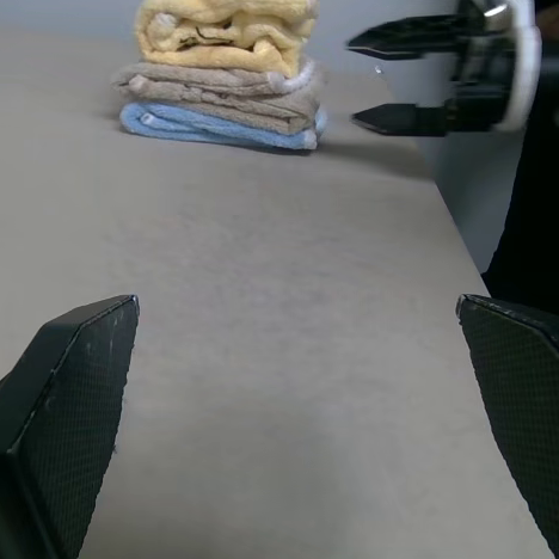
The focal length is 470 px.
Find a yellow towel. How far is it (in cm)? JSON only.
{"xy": [255, 28], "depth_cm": 36.6}
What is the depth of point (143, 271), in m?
0.241
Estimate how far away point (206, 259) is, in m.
0.255
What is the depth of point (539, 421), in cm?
7.3
